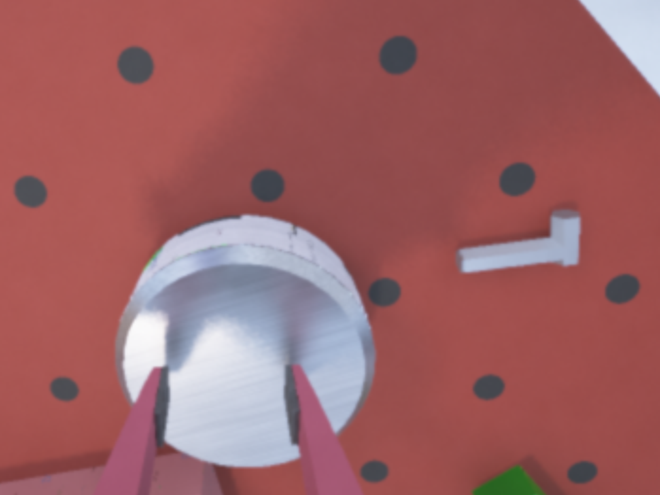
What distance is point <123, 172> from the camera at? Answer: about 0.178 m
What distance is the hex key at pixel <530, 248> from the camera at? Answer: about 0.200 m
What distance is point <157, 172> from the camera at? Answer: about 0.179 m
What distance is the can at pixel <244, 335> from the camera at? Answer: about 0.169 m
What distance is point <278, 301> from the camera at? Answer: about 0.165 m
